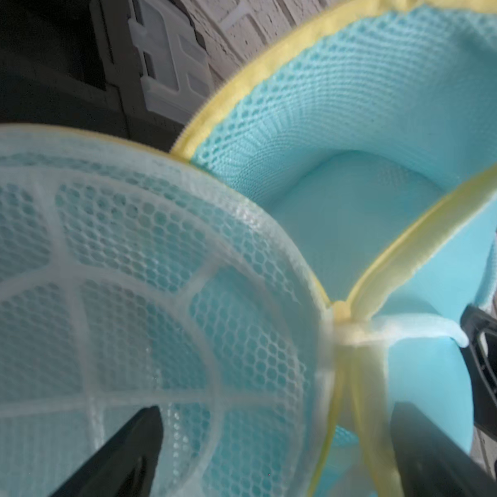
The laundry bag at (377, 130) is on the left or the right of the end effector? right
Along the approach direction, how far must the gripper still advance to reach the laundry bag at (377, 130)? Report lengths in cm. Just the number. 5.3
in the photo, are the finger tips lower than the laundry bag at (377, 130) yes
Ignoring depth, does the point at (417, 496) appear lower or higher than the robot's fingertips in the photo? lower
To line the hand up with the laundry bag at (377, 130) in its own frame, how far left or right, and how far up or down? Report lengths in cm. 3.8 right / 8.0 up
